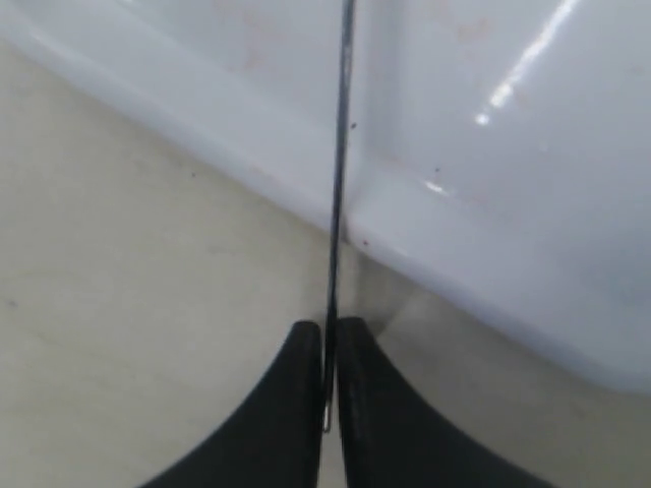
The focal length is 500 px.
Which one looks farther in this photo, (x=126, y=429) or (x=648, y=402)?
(x=126, y=429)

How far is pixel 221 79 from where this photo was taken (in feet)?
0.344

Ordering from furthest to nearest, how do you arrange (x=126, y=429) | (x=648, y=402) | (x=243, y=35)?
1. (x=126, y=429)
2. (x=648, y=402)
3. (x=243, y=35)

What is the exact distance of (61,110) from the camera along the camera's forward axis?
115 millimetres

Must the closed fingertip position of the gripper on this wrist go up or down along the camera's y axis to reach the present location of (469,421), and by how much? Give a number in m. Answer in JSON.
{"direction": "down", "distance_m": 0.019}

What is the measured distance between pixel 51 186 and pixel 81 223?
0.036 ft

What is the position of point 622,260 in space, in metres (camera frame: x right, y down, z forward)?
(0.065, 0.008, 0.111)

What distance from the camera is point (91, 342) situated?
0.458 feet

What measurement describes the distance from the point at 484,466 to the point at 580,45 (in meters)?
0.078

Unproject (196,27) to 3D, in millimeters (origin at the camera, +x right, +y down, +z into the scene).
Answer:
(-26, -40, 103)

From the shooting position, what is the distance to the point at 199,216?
12.1cm

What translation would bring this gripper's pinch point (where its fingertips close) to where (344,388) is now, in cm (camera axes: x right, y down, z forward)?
(0.2, -0.2, -2.4)

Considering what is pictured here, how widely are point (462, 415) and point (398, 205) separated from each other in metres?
0.065

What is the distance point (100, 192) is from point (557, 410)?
12.8 cm

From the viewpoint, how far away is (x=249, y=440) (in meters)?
0.071

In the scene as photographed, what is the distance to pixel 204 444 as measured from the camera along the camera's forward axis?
0.071 metres

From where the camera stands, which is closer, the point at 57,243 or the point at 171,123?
the point at 171,123

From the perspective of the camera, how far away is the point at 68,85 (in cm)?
11.3

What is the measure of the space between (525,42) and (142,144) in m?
0.084

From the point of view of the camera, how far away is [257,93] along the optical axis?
0.344 feet

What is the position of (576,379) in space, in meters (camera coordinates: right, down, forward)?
(0.063, 0.039, 0.127)

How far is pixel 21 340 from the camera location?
5.58 inches

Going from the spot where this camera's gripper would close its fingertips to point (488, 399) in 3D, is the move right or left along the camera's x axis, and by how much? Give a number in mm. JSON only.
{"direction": "right", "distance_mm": 41}

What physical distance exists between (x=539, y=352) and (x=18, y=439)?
0.509ft

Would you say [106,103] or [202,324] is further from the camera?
[202,324]

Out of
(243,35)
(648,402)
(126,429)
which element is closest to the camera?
(243,35)

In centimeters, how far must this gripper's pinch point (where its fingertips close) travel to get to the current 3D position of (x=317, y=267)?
2.3
